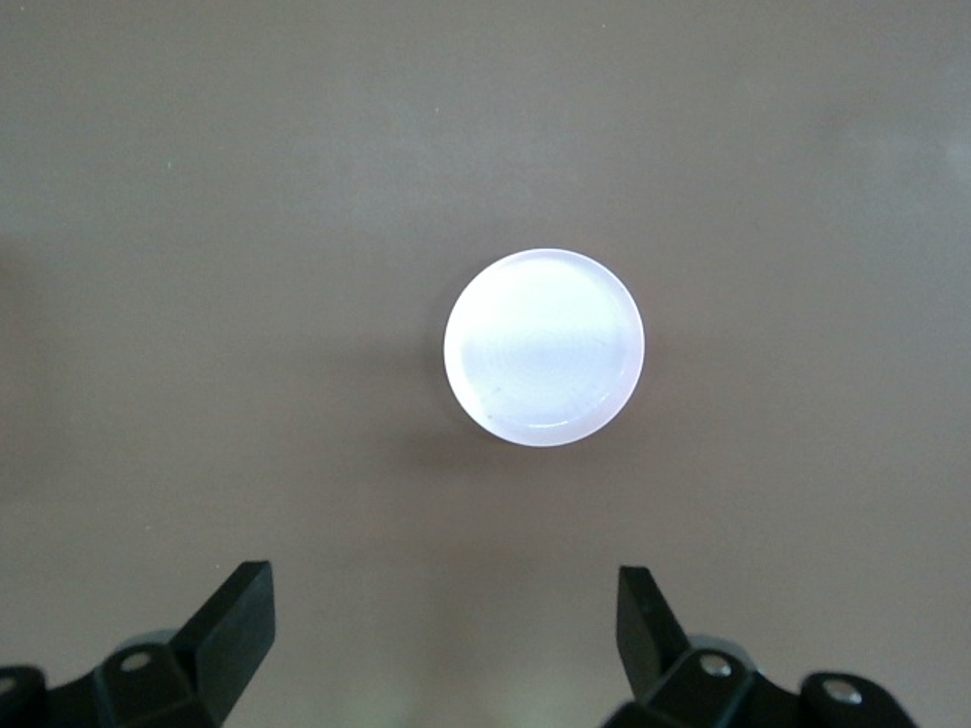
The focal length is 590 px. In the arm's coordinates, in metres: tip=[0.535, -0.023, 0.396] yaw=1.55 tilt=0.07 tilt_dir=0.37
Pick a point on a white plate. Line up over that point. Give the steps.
White plate: at (543, 332)
Going straight down, the gripper lands at: (462, 356)
Gap right in the image ≈ 0.077 m
Gap up in the image ≈ 0.021 m
Image right, in the arm's axes = (cos(yaw), sin(yaw)) = (cos(1.55), sin(1.55)) = (0.021, 1.000)
Image up, in the arm's axes = (-sin(yaw), cos(yaw)) = (-1.000, 0.021)
Move = gap right × image right + gap up × image up = 0.077 × (0.021, 1.000) + 0.021 × (-1.000, 0.021) = (-0.019, 0.077) m
New position = tip + move = (0.535, -0.023) + (-0.019, 0.077) = (0.516, 0.054) m
Length of the move = √((-0.019)² + 0.077²) = 0.079 m
Lined up before moving (within 0.02 m)? 0.079 ≥ 0.02, so no
